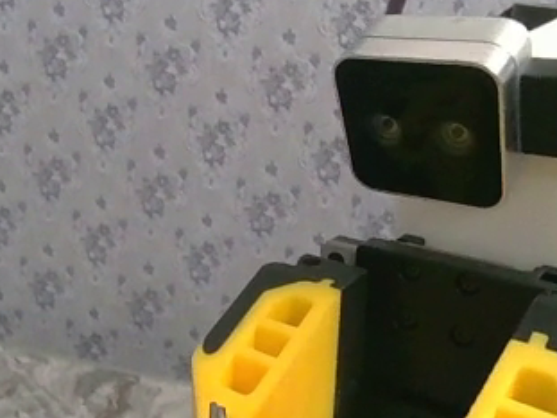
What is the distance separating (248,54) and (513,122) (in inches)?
20.92

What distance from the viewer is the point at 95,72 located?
0.70m

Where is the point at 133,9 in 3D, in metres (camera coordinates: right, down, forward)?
(-0.142, -0.195, 0.677)

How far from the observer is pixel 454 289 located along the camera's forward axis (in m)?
0.19

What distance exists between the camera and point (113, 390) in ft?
2.16

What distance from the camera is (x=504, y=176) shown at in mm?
175

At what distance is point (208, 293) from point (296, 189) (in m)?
0.15

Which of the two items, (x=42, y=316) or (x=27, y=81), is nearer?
(x=27, y=81)

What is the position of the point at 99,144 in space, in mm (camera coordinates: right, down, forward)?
(-187, -67, 718)

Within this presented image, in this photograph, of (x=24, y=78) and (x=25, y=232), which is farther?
(x=25, y=232)

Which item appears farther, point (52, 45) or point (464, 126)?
point (52, 45)

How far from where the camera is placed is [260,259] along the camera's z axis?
0.73 meters

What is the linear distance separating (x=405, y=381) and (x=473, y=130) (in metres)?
0.08

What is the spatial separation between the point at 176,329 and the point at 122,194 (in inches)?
6.28

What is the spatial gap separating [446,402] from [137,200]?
56.6 centimetres

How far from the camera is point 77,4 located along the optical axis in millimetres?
681

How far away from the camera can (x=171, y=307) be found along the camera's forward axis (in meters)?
0.76

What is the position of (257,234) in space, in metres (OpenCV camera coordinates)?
(-0.023, 0.026, 0.725)

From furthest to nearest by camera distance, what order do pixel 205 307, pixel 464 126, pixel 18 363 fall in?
pixel 205 307
pixel 18 363
pixel 464 126

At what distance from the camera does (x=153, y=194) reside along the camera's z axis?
2.384ft

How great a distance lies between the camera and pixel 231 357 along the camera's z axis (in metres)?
0.17

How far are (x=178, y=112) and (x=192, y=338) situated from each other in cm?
24.8

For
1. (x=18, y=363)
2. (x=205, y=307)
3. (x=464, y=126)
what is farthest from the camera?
(x=205, y=307)
